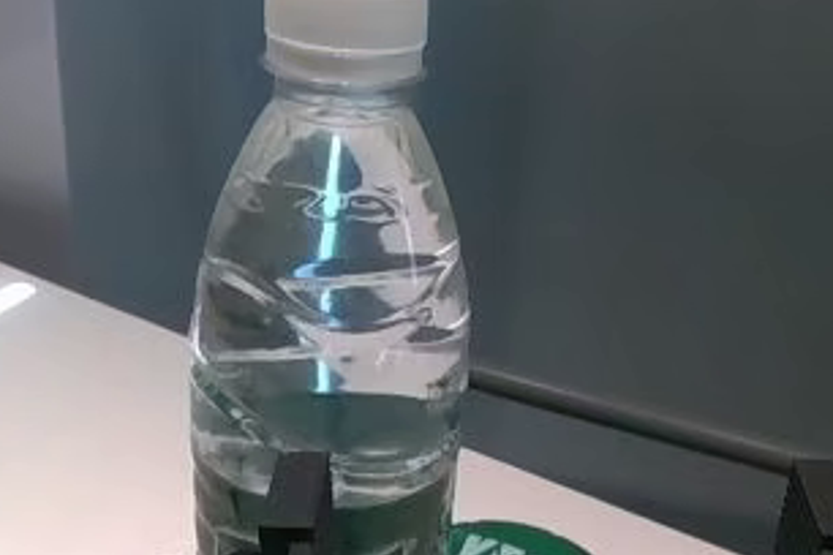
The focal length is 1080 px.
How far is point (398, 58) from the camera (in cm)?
20.8
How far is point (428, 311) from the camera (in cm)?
22.6
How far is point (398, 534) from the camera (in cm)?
24.3
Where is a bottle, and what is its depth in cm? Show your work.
Position in the image: (333, 295)
Opposite edges: (191, 345), (466, 345)
Span in pixels = 466 - 191 = 275 px
Real span ≈ 6.0 cm
Depth = focal length * real span / span in pixels = 1080 * 6.0 / 275 = 23.6 cm
